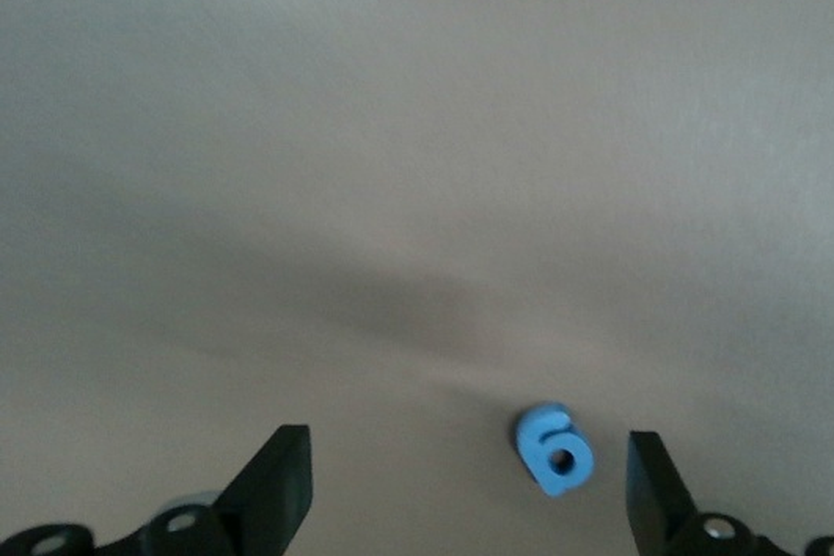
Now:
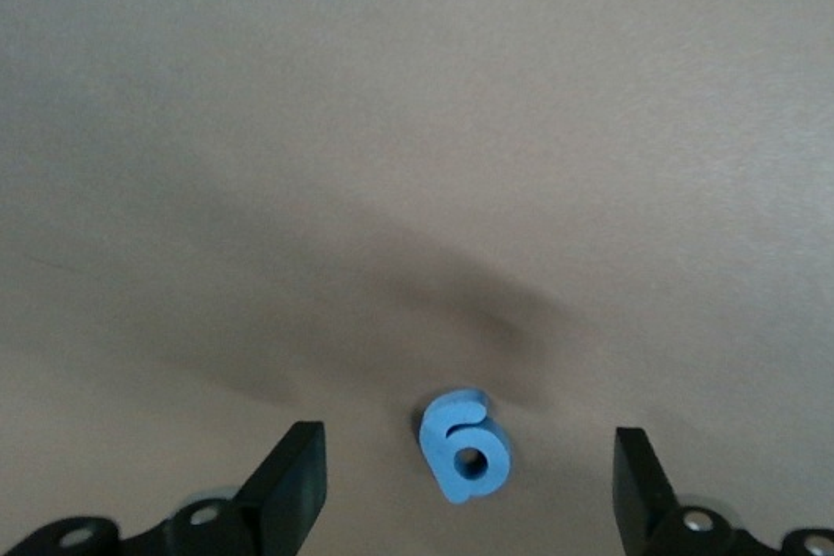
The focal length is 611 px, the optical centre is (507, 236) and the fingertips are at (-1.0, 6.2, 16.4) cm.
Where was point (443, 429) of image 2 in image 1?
[537, 438]
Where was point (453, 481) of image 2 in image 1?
[549, 478]
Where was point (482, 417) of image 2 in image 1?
[567, 423]
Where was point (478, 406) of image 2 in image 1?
[562, 415]
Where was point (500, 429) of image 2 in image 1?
[581, 431]
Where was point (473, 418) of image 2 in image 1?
[559, 425]
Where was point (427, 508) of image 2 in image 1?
[530, 503]
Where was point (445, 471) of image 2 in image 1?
[542, 472]
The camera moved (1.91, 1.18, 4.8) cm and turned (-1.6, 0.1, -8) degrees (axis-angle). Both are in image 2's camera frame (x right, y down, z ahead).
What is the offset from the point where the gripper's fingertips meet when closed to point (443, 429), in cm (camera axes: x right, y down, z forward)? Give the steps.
Match in image 1: (537, 438)
Lens distortion: small
Corrected for the turn = (537, 438) rotated by (1.6, -0.1, 8) degrees = (509, 421)
Parallax in x = 509 - 443 = 66 px
Pixels from centre = 509 - 507 = 2 px
Depth = (focal length * move right - pixels from centre * move ahead) / parallax = (611 * 1.91 - 2 * 4.8) / 66 = (1167.01 - 9.6) / 66 = 1157.41 / 66 = 17.5 cm
Right of the camera = (x - centre x) * depth / focal length = (443 - 507) * 17.5 / 611 = -1.8 cm
Down from the camera = (y - centre y) * depth / focal length = (429 - 236) * 17.5 / 611 = 5.5 cm
From the fingertips = (right, down, depth) - fingertips = (-1.8, 5.5, 17.5) - (-1.0, 6.2, 16.4) = (-0.8, -0.7, 1.1) cm
Between the fingers? maybe
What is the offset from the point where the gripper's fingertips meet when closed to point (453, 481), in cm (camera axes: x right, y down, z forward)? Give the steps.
Match in image 1: (549, 478)
Lens distortion: small
Corrected for the turn = (549, 478) rotated by (1.6, -0.1, 8) degrees = (515, 462)
Parallax in x = 515 - 453 = 62 px
Pixels from centre = 515 - 507 = 8 px
Depth = (focal length * move right - pixels from centre * move ahead) / parallax = (611 * 1.91 - 8 * 4.8) / 62 = (1167.01 - 38.4) / 62 = 1128.61 / 62 = 18.2 cm
Right of the camera = (x - centre x) * depth / focal length = (453 - 507) * 18.2 / 611 = -1.6 cm
Down from the camera = (y - centre y) * depth / focal length = (481 - 236) * 18.2 / 611 = 7.3 cm
From the fingertips = (right, down, depth) - fingertips = (-1.6, 7.3, 18.2) - (-1.0, 6.2, 16.4) = (-0.6, 1.1, 1.8) cm
Between the fingers? no
